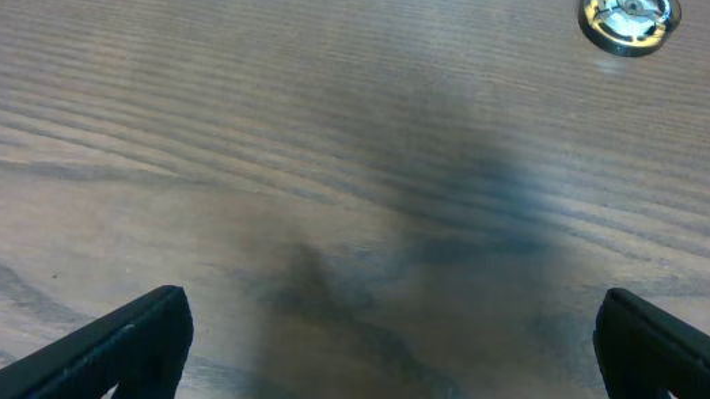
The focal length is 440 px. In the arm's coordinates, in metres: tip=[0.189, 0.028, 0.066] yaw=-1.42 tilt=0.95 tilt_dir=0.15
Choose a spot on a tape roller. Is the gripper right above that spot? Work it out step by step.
Tape roller: at (629, 7)
Spot straight below the gripper: (386, 345)
Offset right in the image ≈ 0.122 m
Offset up in the image ≈ 0.159 m
Image right, in the arm's axes = (cos(yaw), sin(yaw)) = (cos(-1.42), sin(-1.42)) = (0.150, -0.989)
Image up, in the arm's axes = (-sin(yaw), cos(yaw)) = (0.989, 0.150)
Move = offset right × image right + offset up × image up = 0.122 × (0.150, -0.989) + 0.159 × (0.989, 0.150) = (0.176, -0.097) m
Target = tip + move = (0.189, 0.028) + (0.176, -0.097) = (0.365, -0.069) m
Distance to move = √(0.176² + (-0.097)²) = 0.201 m
Lined up (within 0.02 m)? 0.201 ≥ 0.02, so no
